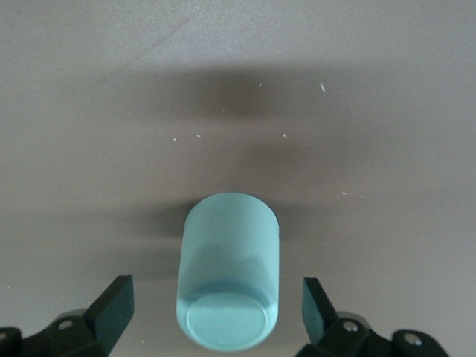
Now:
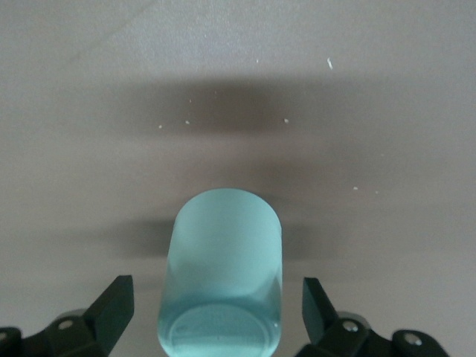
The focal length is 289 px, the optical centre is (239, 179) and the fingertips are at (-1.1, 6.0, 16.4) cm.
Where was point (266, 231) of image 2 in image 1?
[266, 231]
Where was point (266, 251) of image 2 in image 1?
[266, 249]
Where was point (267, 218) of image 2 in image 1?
[266, 219]
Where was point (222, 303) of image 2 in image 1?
[230, 291]
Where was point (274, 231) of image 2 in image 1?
[273, 231]
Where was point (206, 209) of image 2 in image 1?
[213, 212]
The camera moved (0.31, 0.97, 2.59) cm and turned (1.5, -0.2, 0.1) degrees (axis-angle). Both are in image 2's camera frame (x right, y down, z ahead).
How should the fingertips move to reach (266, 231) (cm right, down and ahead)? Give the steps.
In image 1: (266, 231)
Lens distortion: small
Corrected for the turn = (266, 231) rotated by (-1.5, 0.2, -0.1) degrees = (267, 239)
Shift in y = 239 - 231 = 8 px, too small to triangulate
Depth by eye: about 17.2 cm
Right of the camera = (x - centre x) * depth / focal length = (266 - 239) * 17.2 / 289 = 1.6 cm
Down from the camera = (y - centre y) * depth / focal length = (231 - 179) * 17.2 / 289 = 3.1 cm
Offset = (right, down, depth) - fingertips = (1.6, 3.1, 17.2) - (-1.1, 6.0, 16.4) = (2.7, -2.9, 0.8) cm
Between the fingers? no
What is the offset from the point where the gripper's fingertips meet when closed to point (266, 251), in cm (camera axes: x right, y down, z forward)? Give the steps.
In image 1: (266, 249)
Lens distortion: small
Corrected for the turn = (266, 249) rotated by (-1.5, 0.2, -0.1) degrees = (267, 257)
Shift in y = 257 - 251 = 6 px, too small to triangulate
Depth by eye: about 15.8 cm
Right of the camera = (x - centre x) * depth / focal length = (266 - 239) * 15.8 / 289 = 1.5 cm
Down from the camera = (y - centre y) * depth / focal length = (251 - 179) * 15.8 / 289 = 3.9 cm
Offset = (right, down, depth) - fingertips = (1.5, 3.9, 15.8) - (-1.1, 6.0, 16.4) = (2.6, -2.1, -0.6) cm
Between the fingers? no
